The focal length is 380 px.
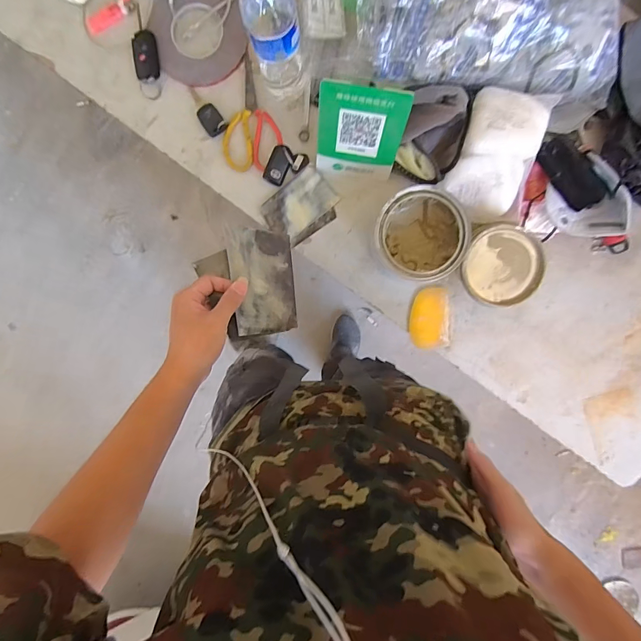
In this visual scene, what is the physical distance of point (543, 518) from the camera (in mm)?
1361

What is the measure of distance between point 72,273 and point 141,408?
1.163 metres

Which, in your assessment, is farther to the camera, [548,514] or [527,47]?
[548,514]

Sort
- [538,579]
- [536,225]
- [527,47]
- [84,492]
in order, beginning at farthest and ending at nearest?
[536,225] → [527,47] → [538,579] → [84,492]

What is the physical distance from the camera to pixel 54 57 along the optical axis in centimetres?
58.8

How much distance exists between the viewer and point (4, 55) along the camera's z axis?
1225 millimetres

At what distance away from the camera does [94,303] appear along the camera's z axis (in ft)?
4.317

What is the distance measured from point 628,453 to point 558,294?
291mm

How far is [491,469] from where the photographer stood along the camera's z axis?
1.378 ft

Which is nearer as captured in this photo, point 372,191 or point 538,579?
point 538,579

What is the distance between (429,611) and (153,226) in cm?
136.6

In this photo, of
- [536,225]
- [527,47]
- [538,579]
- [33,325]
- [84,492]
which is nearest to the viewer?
[84,492]

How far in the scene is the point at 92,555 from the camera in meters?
0.339

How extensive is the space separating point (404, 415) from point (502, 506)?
14.5cm

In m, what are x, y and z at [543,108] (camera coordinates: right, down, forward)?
(0.305, -0.290, 0.516)

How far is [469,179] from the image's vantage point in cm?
56.0

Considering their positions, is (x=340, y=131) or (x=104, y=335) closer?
(x=340, y=131)

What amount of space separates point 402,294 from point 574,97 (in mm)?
358

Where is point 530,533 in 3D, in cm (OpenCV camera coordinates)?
(21.9, 22.2, 39.4)

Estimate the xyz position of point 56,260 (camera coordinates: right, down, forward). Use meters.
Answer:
(-0.899, -0.203, 1.287)

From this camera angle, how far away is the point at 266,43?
445 mm

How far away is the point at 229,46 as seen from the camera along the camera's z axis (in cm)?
58.4

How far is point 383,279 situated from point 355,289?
52mm
